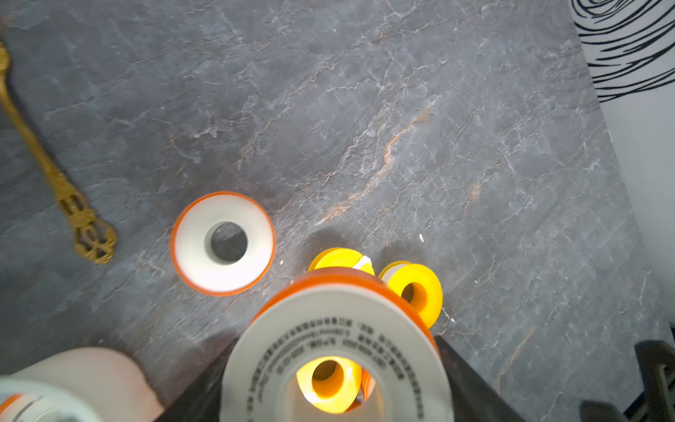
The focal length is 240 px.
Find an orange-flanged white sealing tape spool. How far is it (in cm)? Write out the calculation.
Location: (219, 277)
Edges: (190, 204), (255, 283)
Apparent span = √((255 - 190)² + (283 - 204)²) = 102 px
True span ≈ 7.2 cm
Distance from the camera = focal length · true span / apparent span = 240 · 7.2 / 102 = 16.9 cm
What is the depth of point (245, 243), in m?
0.20
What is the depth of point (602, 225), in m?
0.32
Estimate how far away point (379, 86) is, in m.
0.24
